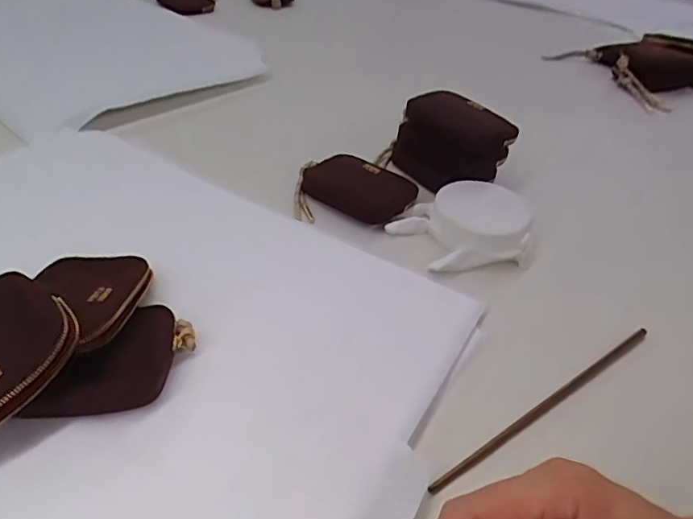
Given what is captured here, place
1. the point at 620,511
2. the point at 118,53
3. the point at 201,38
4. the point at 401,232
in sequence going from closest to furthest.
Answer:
the point at 620,511 < the point at 401,232 < the point at 201,38 < the point at 118,53

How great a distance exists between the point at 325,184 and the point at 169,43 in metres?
0.643

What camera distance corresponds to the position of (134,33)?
1.086 meters

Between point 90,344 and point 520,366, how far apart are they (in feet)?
1.242

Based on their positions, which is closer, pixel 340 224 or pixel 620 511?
pixel 620 511

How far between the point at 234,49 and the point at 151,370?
737 millimetres

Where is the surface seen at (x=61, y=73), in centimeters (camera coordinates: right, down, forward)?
(-61.1, -40.0, 115.3)

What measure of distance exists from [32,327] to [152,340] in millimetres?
73

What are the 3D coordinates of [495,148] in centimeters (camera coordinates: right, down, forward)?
(16.1, -12.0, 57.4)

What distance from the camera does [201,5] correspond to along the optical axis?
114.4cm

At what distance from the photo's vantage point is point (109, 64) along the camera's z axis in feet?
3.669

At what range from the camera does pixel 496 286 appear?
0.498 metres

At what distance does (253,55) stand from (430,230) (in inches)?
21.77

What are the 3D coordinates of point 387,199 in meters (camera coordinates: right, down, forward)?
(0.046, -0.065, 0.584)

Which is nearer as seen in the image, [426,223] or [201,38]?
[426,223]

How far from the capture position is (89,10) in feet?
3.672

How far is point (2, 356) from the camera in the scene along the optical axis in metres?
0.331

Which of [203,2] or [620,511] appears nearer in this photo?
[620,511]

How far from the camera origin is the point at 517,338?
20.16 inches

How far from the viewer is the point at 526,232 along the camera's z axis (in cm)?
49.8

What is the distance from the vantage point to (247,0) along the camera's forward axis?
4.312ft

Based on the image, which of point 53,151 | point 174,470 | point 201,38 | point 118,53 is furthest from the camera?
point 118,53

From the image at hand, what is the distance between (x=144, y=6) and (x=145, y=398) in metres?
0.989
